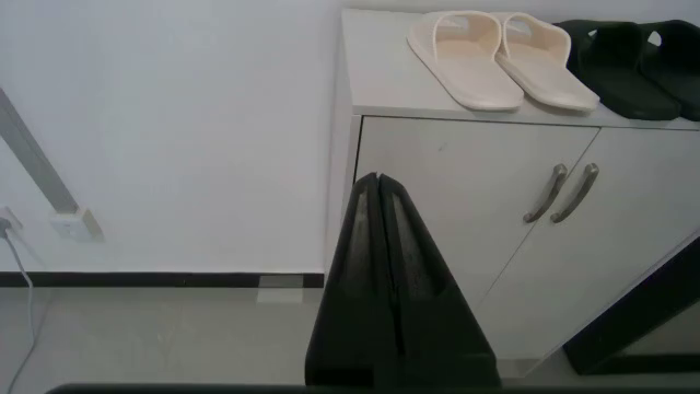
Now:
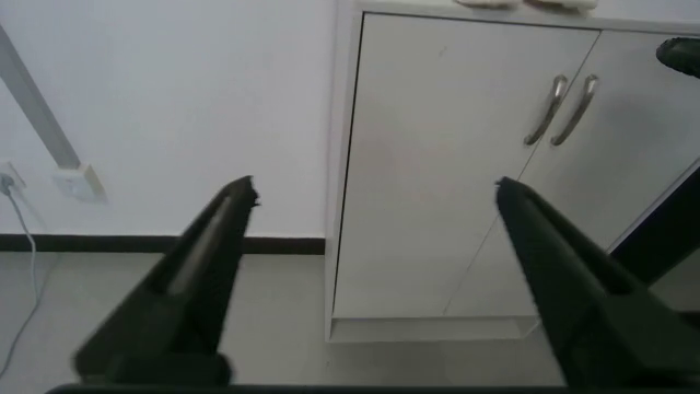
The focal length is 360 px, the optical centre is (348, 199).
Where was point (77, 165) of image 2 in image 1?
[74, 209]
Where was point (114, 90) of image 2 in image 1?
[112, 141]
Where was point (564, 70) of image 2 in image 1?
[564, 160]
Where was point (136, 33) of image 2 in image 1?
[134, 89]
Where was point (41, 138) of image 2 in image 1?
[38, 186]
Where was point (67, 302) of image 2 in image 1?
[64, 341]
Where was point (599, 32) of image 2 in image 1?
[599, 129]
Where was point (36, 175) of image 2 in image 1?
[33, 218]
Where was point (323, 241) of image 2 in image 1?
[322, 276]
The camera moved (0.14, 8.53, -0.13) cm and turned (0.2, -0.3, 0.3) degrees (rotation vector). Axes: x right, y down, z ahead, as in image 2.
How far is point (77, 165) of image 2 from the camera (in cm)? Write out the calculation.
Match in image 1: (74, 209)
Lens distortion: small
With the camera's turn undone = (74, 209) rotated by (-0.2, 0.3, -0.3) degrees = (77, 212)
Disparity in y = 212 − 165 = 47 px
Pixels from centre = 212 − 199 = 13 px
Depth = (focal length × move down − pixels from centre × move ahead) ÷ disparity = (360 × 8.53 − 13 × (-0.13)) ÷ 47 = (3070.8 − (-1.69)) ÷ 47 = 3072.49 ÷ 47 = 65.4 cm
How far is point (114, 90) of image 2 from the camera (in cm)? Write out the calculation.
Match in image 1: (112, 141)
Lens distortion: small
With the camera's turn undone = (112, 141) rotated by (-0.2, 0.3, -0.3) degrees = (115, 144)
Disparity in y = 144 − 90 = 54 px
Pixels from centre = 144 − 199 = -55 px
Depth = (focal length × move down − pixels from centre × move ahead) ÷ disparity = (360 × 8.53 − (-55) × (-0.13)) ÷ 54 = (3070.8 − 7.15) ÷ 54 = 3063.65 ÷ 54 = 56.7 cm
